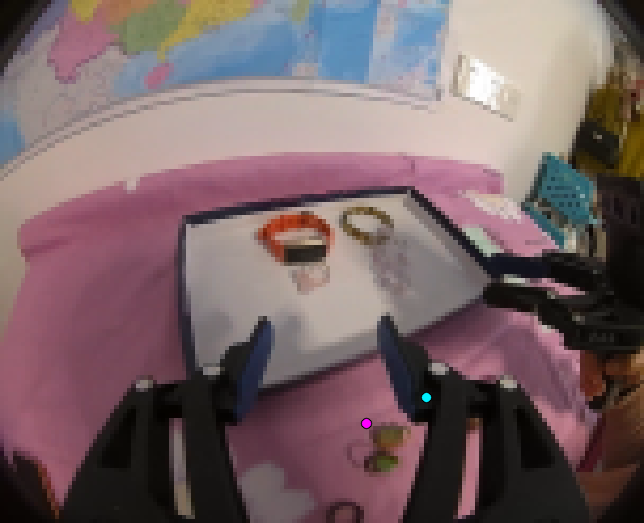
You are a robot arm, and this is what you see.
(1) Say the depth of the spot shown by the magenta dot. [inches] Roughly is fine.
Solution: 6 inches.
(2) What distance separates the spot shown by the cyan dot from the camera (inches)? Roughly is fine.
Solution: 3 inches.
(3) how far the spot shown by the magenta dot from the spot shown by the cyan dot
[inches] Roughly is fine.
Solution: 4 inches.
